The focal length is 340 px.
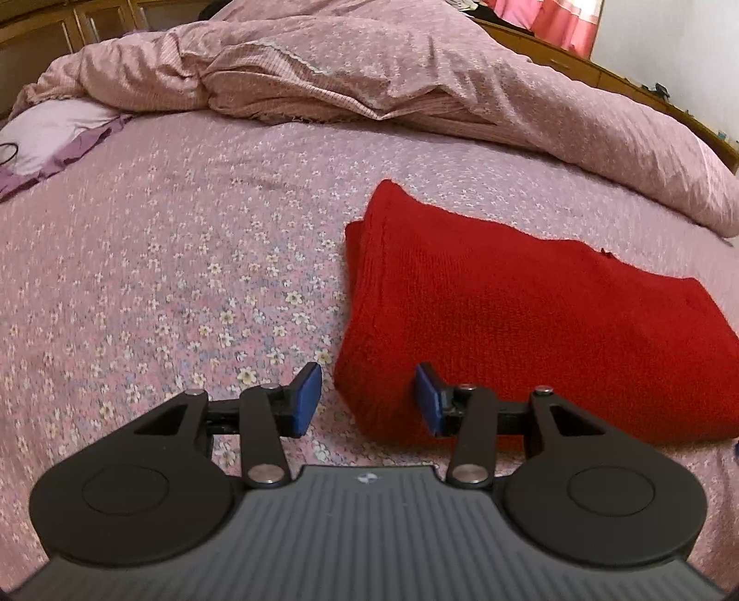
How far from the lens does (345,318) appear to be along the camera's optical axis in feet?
0.76

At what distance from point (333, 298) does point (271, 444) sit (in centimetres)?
17.8

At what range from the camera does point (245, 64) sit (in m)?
0.45

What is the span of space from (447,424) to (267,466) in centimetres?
5.9

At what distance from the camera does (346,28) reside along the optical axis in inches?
18.64

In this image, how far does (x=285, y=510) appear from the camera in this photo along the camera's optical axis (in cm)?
5.0

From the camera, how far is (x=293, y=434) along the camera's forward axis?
0.10 meters

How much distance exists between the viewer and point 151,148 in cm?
41.3

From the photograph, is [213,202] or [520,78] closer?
[213,202]

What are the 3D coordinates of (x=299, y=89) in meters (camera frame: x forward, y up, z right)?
(0.463, 0.311, -0.108)

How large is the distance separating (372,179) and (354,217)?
9.2 centimetres

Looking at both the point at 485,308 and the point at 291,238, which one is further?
the point at 291,238

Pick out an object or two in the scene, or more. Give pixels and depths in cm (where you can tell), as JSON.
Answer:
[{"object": "pink floral bedsheet", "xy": [184, 258], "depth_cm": 25.4}, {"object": "rumpled pink duvet", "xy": [369, 83], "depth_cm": 48.4}, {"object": "folded red knitted garment", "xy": [530, 318]}]

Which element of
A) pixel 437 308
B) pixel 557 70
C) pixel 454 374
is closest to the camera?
pixel 454 374

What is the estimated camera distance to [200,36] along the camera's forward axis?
48.6 cm

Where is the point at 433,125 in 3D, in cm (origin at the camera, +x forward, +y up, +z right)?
(52.3, 27.4, 10.5)

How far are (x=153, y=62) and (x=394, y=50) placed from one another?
45.3 cm

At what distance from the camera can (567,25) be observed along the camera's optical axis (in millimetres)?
1617
